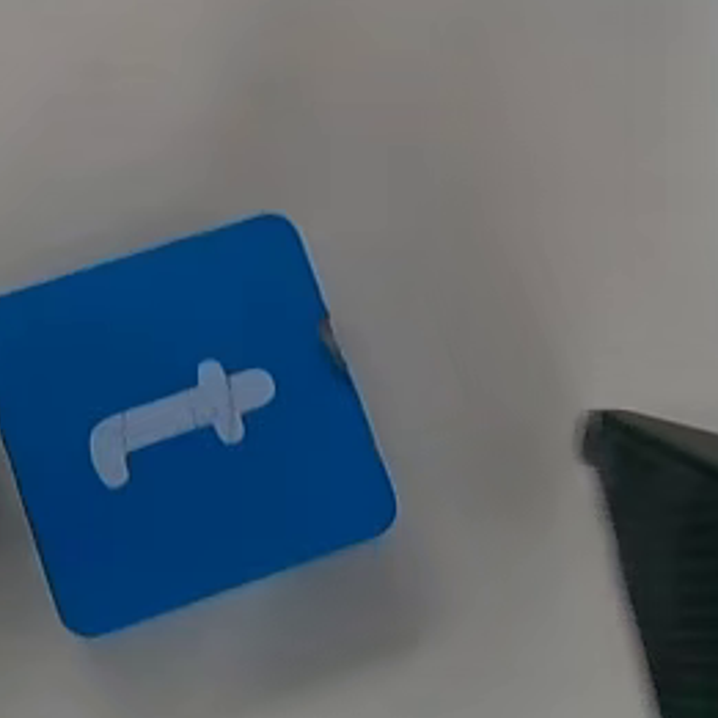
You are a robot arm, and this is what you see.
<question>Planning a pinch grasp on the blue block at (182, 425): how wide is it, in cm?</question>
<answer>3.0</answer>
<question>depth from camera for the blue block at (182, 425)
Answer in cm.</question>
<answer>9.3</answer>
